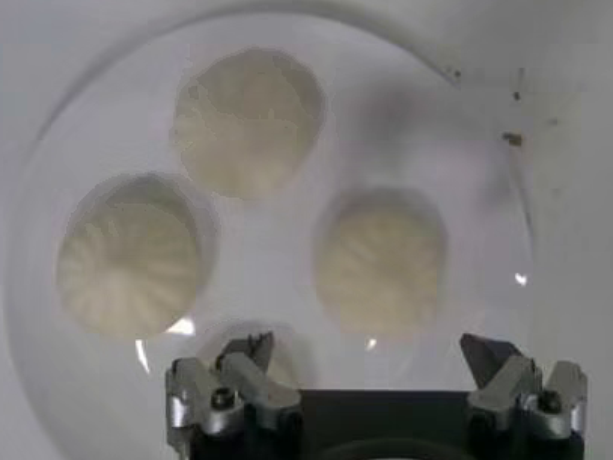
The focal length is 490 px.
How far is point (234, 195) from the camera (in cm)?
30.5
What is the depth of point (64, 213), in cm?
28.2
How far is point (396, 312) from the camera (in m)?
0.322
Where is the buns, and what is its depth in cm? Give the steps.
Location: (247, 121)
Opposite edges: (185, 166), (314, 80)
Apparent size = sqrt((314 - 185)^2 + (166 - 80)^2) = 155 px
Physical size: about 9.4 cm
Depth = focal length * physical size / apparent size = 490 * 9.4 / 155 = 29.7 cm
